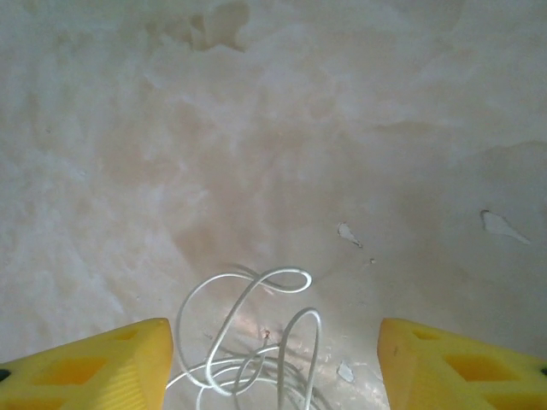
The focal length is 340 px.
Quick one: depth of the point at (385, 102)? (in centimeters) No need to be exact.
13cm
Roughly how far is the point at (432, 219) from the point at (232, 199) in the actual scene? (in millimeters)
89mm
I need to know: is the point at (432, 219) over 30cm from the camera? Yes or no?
No
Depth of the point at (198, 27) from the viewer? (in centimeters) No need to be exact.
18cm
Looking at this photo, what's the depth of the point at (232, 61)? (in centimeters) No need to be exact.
17cm
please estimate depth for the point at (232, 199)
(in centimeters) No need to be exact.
16cm
